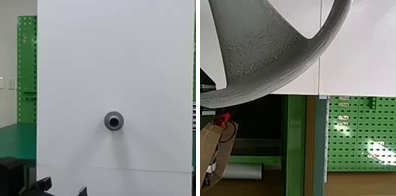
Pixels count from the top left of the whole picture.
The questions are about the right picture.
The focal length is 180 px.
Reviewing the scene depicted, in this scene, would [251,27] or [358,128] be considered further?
[358,128]

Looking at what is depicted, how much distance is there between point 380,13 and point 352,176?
1.226 metres

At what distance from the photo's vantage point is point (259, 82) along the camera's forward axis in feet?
0.472

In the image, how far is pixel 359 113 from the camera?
1.391 m

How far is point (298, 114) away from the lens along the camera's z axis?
22.72 inches

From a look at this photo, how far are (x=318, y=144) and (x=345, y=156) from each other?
1040 millimetres

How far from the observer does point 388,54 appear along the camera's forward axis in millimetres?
466

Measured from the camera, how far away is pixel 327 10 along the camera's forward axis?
0.445 m

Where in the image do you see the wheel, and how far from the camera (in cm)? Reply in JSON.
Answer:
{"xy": [275, 74], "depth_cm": 14.7}

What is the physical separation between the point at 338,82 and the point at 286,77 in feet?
1.086

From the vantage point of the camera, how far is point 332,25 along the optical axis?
15.2 centimetres

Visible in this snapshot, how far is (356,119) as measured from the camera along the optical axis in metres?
1.389

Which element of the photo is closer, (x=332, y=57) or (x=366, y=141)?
(x=332, y=57)

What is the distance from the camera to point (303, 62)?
0.143 m

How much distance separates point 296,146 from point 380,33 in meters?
0.404

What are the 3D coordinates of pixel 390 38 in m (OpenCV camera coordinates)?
(0.236, -0.151, 0.466)

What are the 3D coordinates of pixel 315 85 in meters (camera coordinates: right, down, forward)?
(0.043, -0.032, 0.446)

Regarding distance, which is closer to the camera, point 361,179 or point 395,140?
point 361,179
